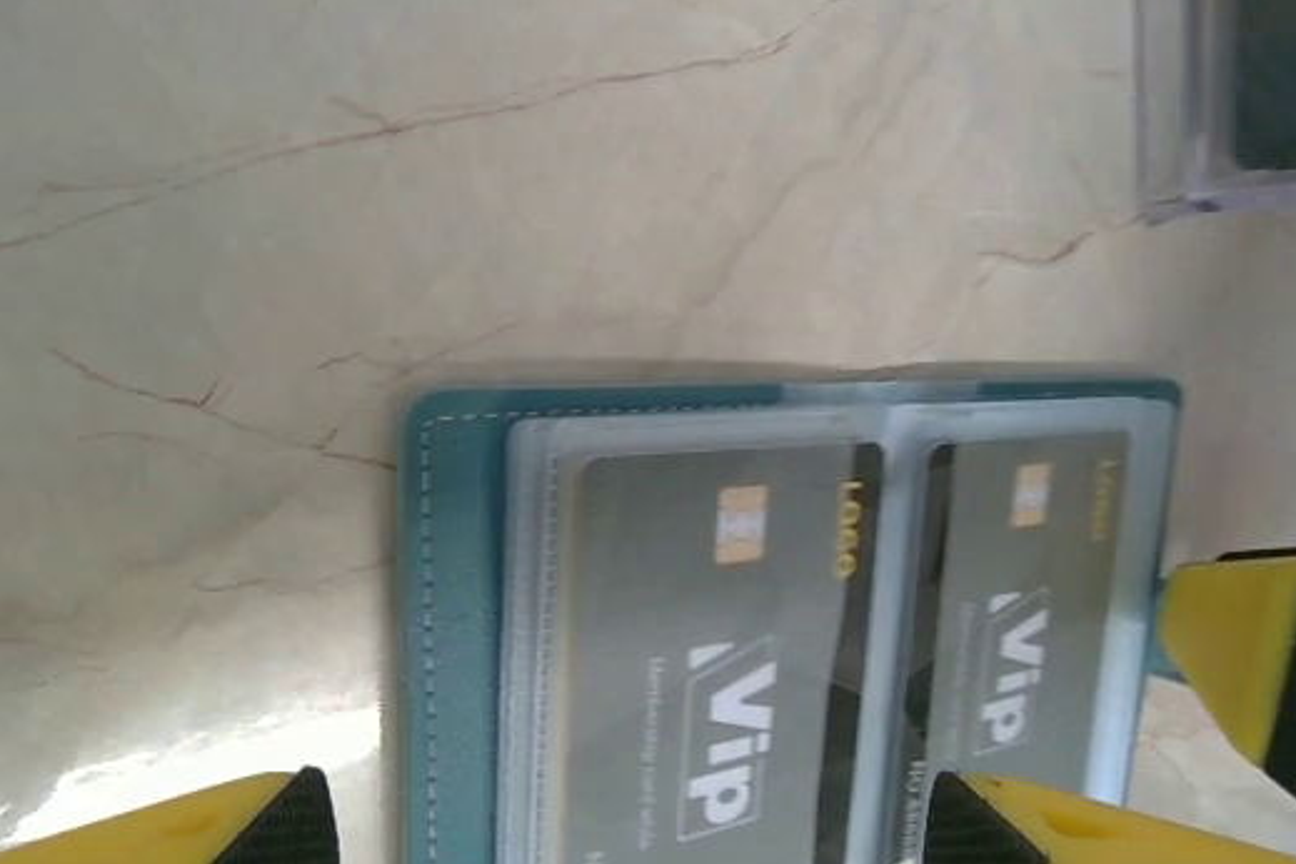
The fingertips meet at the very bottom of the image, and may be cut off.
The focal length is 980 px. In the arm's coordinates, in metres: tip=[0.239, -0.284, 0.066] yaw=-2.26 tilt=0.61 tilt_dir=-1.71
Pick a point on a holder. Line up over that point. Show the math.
Holder: pixel (450, 702)
Going straight down, the gripper lands at: (458, 678)
Gap right in the picture ≈ -0.001 m
Gap up in the picture ≈ -0.003 m
Picture right, in the arm's axes = (cos(yaw), sin(yaw)) = (cos(-2.26), sin(-2.26)) = (-0.636, -0.772)
Picture up, in the arm's axes = (-sin(yaw), cos(yaw)) = (0.772, -0.636)
Move = gap right × picture right + gap up × picture up = -0.001 × (-0.636, -0.772) + (-0.003) × (0.772, -0.636) = (-0.002, 0.003) m
Target = tip + move = (0.239, -0.284) + (-0.002, 0.003) = (0.237, -0.281) m
Distance to move = √((-0.002)² + 0.003²) = 0.004 m
Already lined up (within 0.02 m)? 0.004 < 0.02, so yes
